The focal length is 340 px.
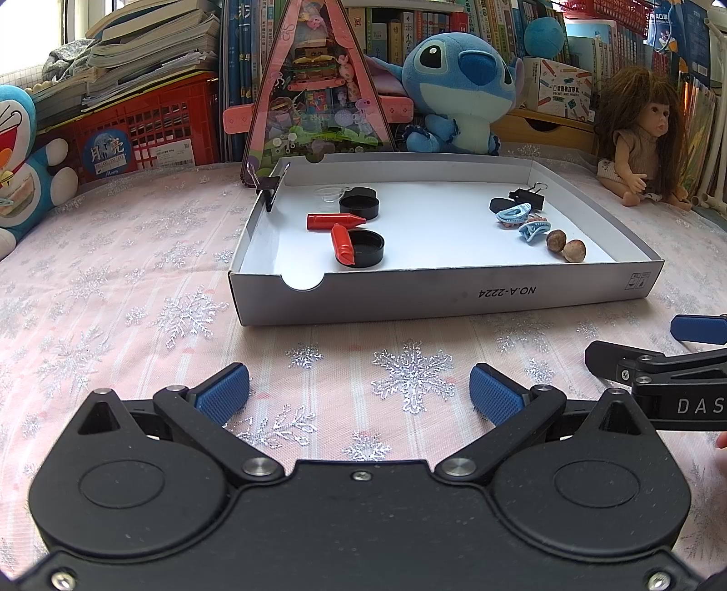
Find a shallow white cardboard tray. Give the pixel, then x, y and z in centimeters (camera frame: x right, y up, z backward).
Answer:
(454, 296), at (4.9, -0.5, -17.5)

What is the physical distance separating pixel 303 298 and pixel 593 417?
135 millimetres

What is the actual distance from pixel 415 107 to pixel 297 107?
144mm

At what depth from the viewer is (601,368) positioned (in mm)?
141

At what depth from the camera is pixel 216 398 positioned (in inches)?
4.17

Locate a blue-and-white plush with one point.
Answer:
(22, 150)

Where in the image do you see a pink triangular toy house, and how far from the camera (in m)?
(314,86), 0.326 m

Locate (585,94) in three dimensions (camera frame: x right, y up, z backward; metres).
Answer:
(0.390, 0.335, -0.422)

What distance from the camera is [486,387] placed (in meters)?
0.122

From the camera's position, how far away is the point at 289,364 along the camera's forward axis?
0.527ft

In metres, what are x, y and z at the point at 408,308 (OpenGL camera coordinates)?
(0.024, -0.011, -0.177)

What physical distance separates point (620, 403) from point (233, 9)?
1.748 feet

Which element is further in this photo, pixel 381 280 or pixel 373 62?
pixel 373 62

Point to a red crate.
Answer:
(140, 136)

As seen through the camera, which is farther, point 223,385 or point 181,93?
point 181,93

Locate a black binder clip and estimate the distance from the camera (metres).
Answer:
(527, 197), 0.305 metres

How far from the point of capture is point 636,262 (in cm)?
17.8

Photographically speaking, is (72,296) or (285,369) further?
(72,296)

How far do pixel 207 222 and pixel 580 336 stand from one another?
30.9cm

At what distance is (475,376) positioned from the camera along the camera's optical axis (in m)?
0.135

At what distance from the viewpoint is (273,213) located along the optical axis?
0.905ft

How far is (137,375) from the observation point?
0.482 feet
